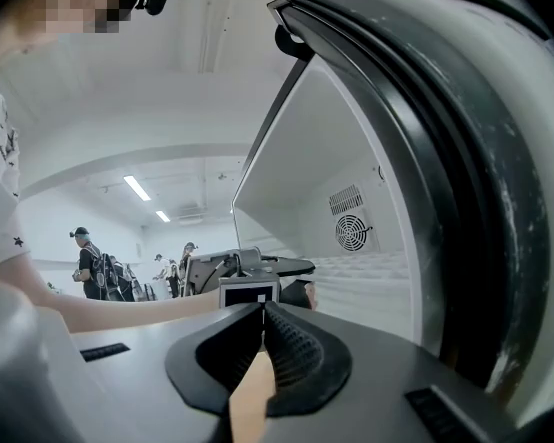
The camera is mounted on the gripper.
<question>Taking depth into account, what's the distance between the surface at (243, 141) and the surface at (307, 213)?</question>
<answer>Close to 133.6 centimeters.</answer>
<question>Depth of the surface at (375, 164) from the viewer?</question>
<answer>The surface at (375, 164) sits about 24.8 centimeters away.</answer>
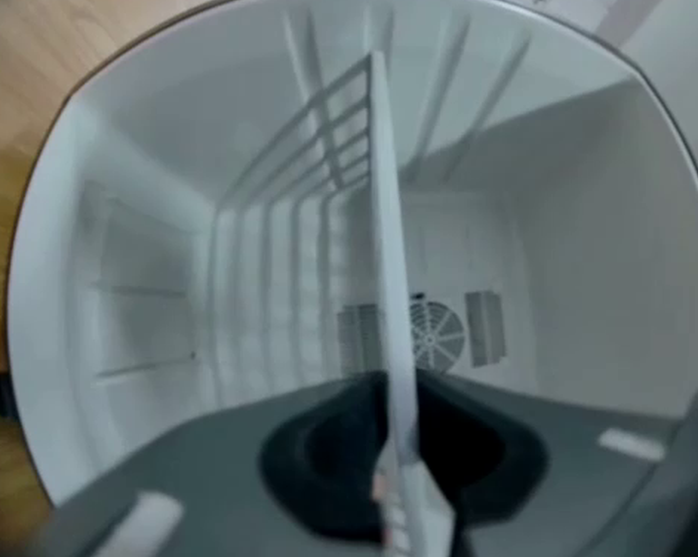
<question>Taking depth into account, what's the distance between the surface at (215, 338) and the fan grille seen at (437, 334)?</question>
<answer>Close to 24.0 centimeters.</answer>
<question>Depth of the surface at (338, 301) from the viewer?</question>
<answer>The surface at (338, 301) sits about 23.5 centimeters away.</answer>
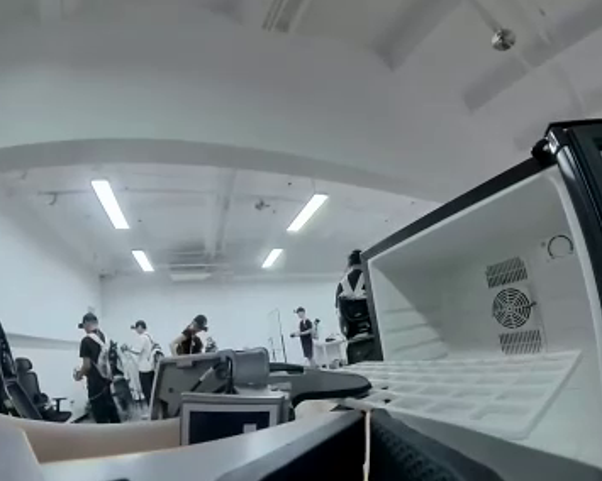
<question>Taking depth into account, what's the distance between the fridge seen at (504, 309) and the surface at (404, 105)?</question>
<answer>Close to 247.0 centimeters.</answer>
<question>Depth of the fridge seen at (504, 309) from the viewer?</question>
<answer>The fridge seen at (504, 309) sits about 37.3 centimeters away.</answer>
